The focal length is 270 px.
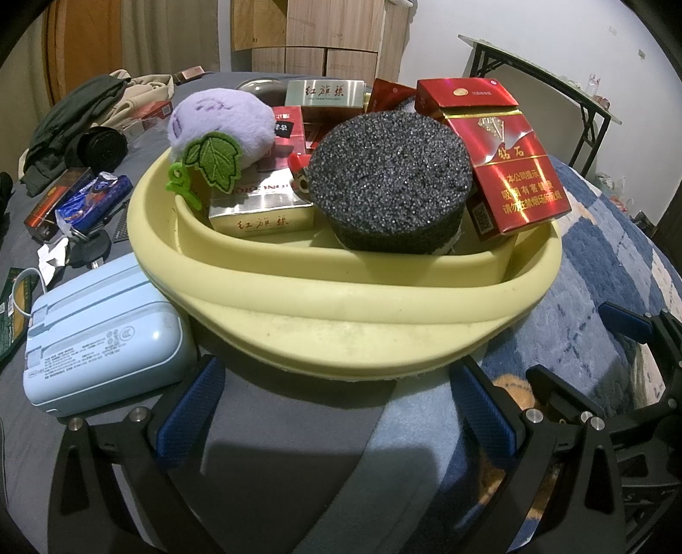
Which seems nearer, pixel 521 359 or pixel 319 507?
pixel 319 507

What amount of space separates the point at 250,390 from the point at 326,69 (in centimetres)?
232.9

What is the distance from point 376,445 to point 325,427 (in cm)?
2.7

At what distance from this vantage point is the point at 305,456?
0.350ft

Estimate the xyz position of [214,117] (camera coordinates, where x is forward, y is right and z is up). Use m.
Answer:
(0.113, -0.067, 0.086)

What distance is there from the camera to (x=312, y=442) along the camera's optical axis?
0.11 metres

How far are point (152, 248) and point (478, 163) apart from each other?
0.505ft

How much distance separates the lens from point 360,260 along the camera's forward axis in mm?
105

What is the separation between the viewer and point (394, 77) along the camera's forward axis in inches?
68.57

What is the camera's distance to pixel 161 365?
0.10m

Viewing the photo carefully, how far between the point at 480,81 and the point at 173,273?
0.617 feet

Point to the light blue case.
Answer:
[105, 335]

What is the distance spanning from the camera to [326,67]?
1649 mm

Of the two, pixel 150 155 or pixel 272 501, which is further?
pixel 150 155

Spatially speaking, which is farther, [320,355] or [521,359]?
[521,359]

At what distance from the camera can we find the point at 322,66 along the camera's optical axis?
5.410 ft

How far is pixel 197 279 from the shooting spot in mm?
87

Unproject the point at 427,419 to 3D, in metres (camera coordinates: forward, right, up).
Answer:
(0.123, 0.047, -0.076)
